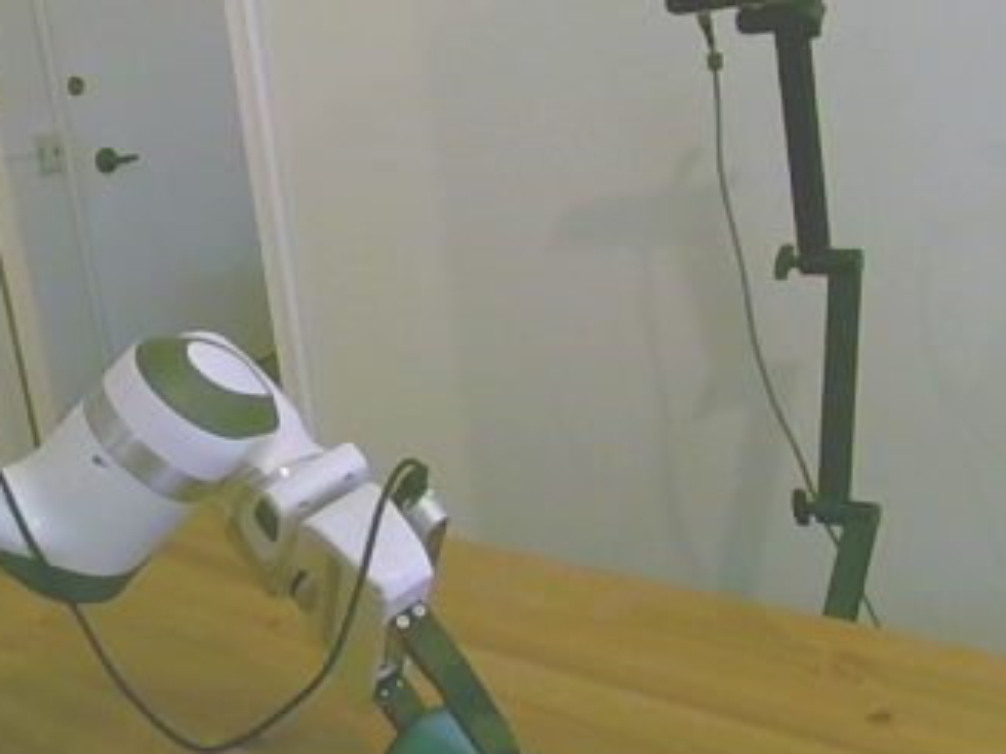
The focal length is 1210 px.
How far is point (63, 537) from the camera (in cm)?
70.8
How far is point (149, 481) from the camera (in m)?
0.699
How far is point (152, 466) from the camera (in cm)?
69.5
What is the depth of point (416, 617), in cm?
67.9
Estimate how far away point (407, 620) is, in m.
0.678
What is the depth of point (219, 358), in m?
0.737
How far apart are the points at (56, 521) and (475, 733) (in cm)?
26.7
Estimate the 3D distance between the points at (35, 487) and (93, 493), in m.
0.041
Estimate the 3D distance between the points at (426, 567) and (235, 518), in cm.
14.9
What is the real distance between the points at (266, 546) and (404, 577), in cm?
11.2
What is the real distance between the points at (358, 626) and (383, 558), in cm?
7.8
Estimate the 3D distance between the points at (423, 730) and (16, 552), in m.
0.270
